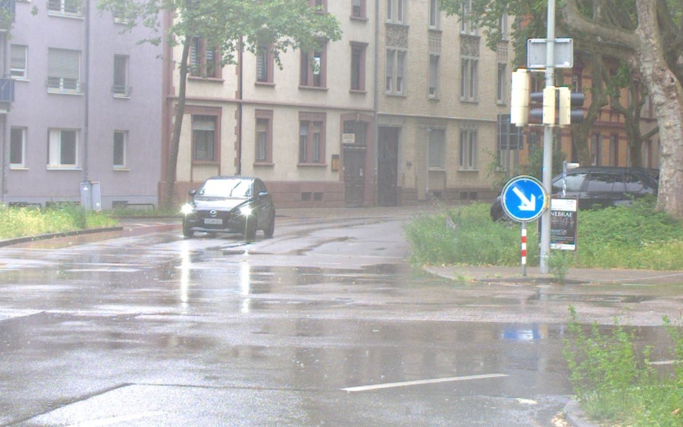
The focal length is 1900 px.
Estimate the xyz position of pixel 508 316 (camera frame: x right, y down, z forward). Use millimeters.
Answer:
(2447, 1500, 27775)

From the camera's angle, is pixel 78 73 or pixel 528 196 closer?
pixel 528 196

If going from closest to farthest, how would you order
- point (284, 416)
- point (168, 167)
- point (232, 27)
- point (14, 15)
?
point (284, 416)
point (14, 15)
point (232, 27)
point (168, 167)

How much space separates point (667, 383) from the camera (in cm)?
1147

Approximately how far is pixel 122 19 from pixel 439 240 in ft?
127

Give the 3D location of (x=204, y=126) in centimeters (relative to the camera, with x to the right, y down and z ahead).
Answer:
(-536, -337, 7404)

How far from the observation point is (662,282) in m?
27.4

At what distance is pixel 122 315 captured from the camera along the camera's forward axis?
18.0m

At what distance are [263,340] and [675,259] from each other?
17651 mm

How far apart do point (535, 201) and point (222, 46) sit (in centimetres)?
4833

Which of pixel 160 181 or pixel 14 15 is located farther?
pixel 160 181

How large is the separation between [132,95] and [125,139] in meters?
1.66

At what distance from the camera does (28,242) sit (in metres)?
37.6

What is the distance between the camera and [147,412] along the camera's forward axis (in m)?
11.2

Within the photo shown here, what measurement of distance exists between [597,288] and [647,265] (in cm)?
457

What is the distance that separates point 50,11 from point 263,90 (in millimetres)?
20001

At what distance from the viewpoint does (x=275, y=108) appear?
78.6m

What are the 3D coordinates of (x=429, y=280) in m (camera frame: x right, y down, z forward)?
(1.28, 0.97, 27.59)

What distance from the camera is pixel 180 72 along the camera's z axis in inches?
2866

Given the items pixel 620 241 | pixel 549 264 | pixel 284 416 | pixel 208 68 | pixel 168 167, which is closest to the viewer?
pixel 284 416

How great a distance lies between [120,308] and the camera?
18.9 m

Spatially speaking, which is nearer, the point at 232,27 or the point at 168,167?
the point at 232,27

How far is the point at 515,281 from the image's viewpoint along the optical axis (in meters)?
27.5
